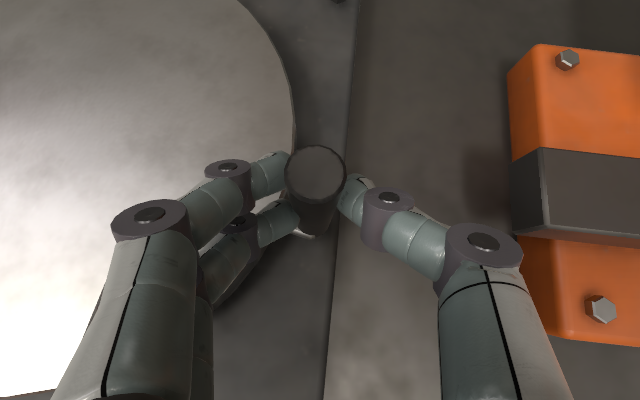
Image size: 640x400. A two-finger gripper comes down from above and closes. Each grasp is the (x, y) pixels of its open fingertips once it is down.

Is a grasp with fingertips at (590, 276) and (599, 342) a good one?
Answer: Yes

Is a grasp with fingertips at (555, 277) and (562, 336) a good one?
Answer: No

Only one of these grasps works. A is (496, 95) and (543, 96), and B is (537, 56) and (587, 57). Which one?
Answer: B

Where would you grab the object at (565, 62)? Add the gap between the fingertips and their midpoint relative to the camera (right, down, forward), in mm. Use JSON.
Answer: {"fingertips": [[543, 47], [584, 79]], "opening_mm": 39, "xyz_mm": [188, -105, 223]}

